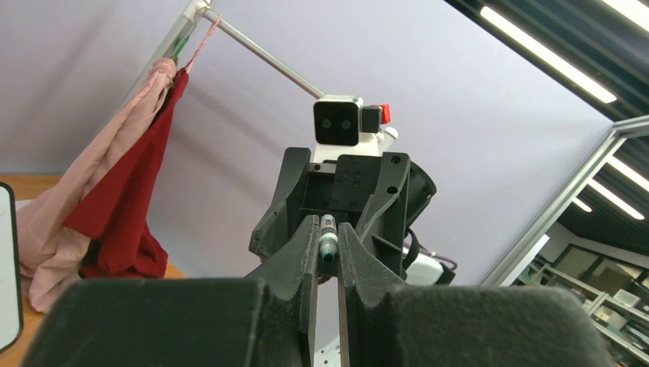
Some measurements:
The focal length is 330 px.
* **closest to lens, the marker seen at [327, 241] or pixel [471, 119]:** marker seen at [327, 241]
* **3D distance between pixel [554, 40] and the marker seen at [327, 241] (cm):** 299.5
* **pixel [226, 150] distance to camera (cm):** 86.5
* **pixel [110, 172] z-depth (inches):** 19.3
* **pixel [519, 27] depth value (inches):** 98.9
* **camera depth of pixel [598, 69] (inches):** 88.6
